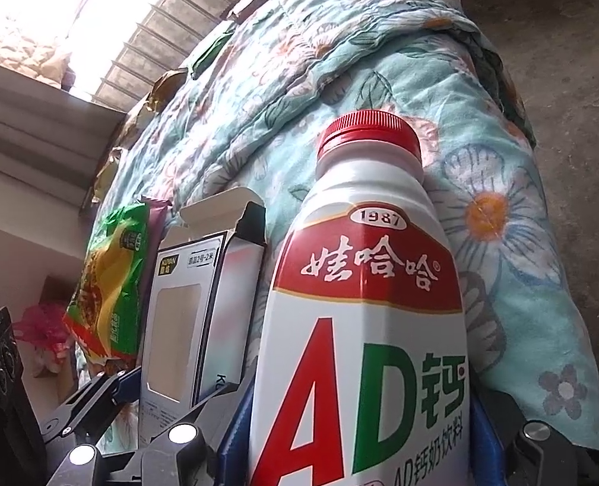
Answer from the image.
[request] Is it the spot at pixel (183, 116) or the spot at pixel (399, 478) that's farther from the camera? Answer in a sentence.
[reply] Of the spot at pixel (183, 116) and the spot at pixel (399, 478), the one farther from the camera is the spot at pixel (183, 116).
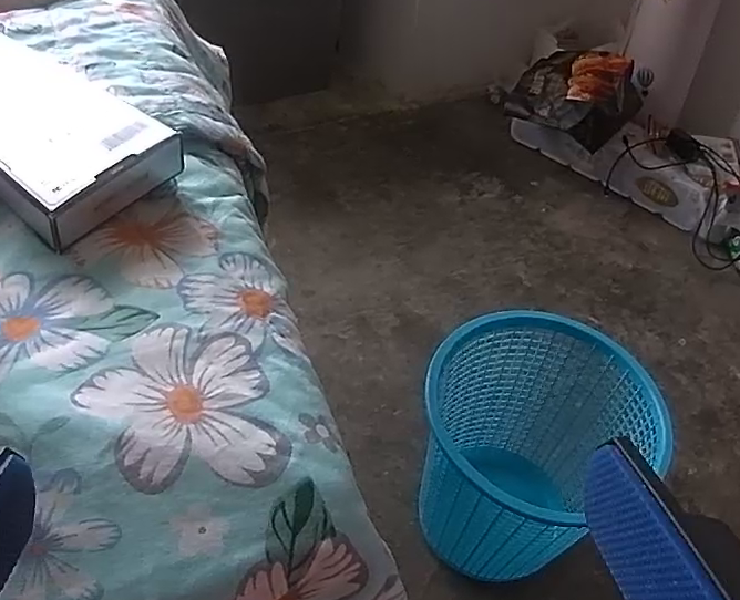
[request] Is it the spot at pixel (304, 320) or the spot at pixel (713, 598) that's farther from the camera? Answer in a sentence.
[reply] Of the spot at pixel (304, 320) and the spot at pixel (713, 598), the one farther from the camera is the spot at pixel (304, 320).
